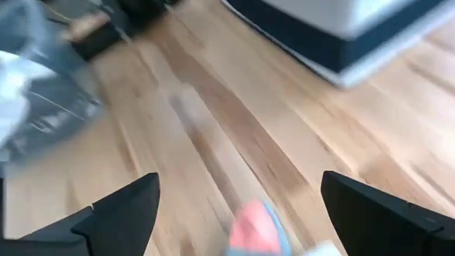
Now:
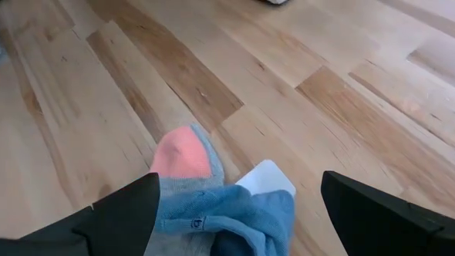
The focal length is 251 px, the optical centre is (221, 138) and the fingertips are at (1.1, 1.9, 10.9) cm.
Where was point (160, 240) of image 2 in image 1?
out of view
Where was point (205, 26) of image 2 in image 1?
[273, 100]
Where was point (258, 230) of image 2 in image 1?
out of view
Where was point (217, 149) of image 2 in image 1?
[283, 224]
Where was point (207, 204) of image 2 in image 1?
out of view
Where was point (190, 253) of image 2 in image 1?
out of view
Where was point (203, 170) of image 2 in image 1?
[273, 246]
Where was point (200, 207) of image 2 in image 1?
out of view
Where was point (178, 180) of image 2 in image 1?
[253, 253]
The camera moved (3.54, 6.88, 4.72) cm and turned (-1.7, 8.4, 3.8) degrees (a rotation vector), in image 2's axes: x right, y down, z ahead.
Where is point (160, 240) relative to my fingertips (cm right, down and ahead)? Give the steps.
Same point in image 1: out of view, so can't triangulate
Depth by eye ≈ 18.2 cm
Right of the camera = (x - centre x) * depth / focal length = (160 - 221) * 18.2 / 251 = -4.4 cm
Down from the camera = (y - centre y) * depth / focal length = (240 - 138) * 18.2 / 251 = 7.4 cm
From the fingertips = (right, down, depth) - fingertips = (-4.4, 7.4, 18.2) - (1.1, 1.9, 10.9) = (-5.5, 5.5, 7.3) cm
Is that point where the fingertips would close? no
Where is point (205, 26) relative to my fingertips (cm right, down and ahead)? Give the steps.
Same point in image 1: (273, 100)
Lens distortion: small
Corrected for the turn = (273, 100) rotated by (1.7, -8.4, -3.8) degrees = (233, 91)
Shift in y = 91 - 26 = 65 px
Pixels from centre = 91 - 138 = -47 px
Depth = (focal length * move down - pixels from centre * move ahead) / shift = (251 * 6.88 - (-47) * 4.72) / 65 = (1726.88 - (-221.84)) / 65 = 1948.72 / 65 = 30.0 cm
Right of the camera = (x - centre x) * depth / focal length = (205 - 221) * 30.0 / 251 = -1.9 cm
Down from the camera = (y - centre y) * depth / focal length = (26 - 138) * 30.0 / 251 = -13.4 cm
From the fingertips = (right, down, depth) - fingertips = (-1.9, -13.4, 30.0) - (1.1, 1.9, 10.9) = (-3.0, -15.3, 19.1) cm
Is that point where the fingertips would close? no
